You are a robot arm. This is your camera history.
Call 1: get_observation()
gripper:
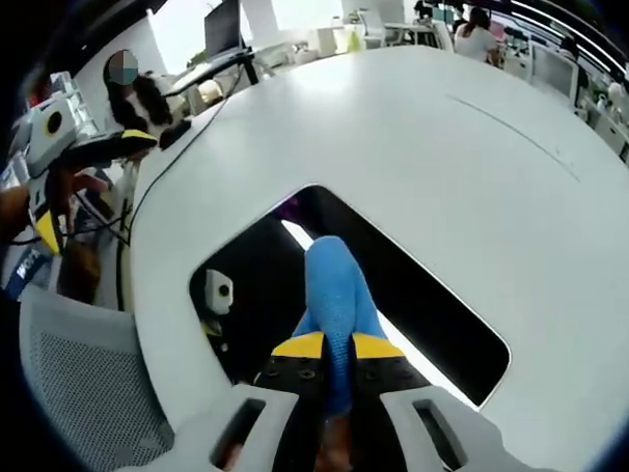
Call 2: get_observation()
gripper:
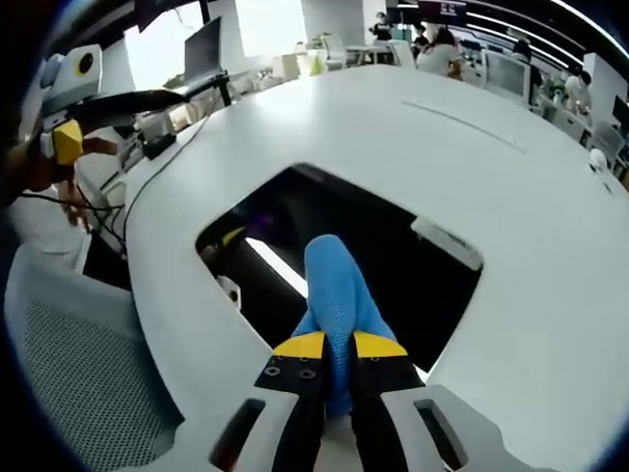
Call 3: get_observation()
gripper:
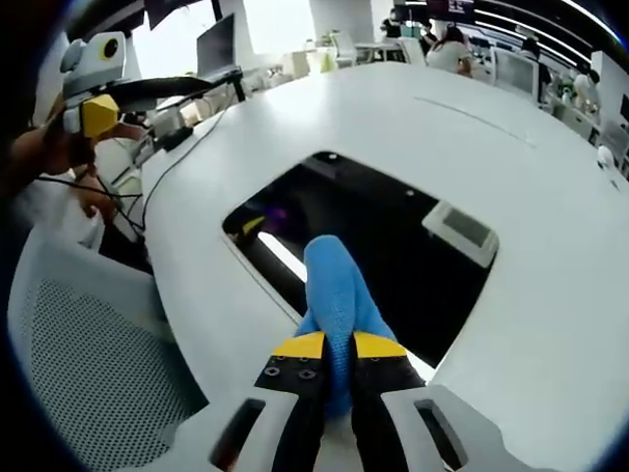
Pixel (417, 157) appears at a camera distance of 236 millimetres.
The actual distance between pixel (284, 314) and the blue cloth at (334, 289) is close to 51 millimetres.
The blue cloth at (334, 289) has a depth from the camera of 118 millimetres.
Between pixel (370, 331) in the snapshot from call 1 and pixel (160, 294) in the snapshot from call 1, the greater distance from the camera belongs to pixel (160, 294) in the snapshot from call 1.
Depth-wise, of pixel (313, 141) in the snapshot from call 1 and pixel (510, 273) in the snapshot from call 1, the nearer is pixel (510, 273) in the snapshot from call 1.
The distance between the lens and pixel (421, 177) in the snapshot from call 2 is 218 millimetres.
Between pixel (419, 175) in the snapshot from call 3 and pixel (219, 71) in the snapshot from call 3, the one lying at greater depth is pixel (219, 71) in the snapshot from call 3.
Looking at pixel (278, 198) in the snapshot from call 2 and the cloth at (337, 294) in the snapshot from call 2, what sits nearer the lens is the cloth at (337, 294) in the snapshot from call 2.
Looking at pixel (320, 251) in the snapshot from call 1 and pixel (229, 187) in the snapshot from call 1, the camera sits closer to pixel (320, 251) in the snapshot from call 1.
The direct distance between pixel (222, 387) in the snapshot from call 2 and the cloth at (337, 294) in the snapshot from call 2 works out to 107 millimetres.
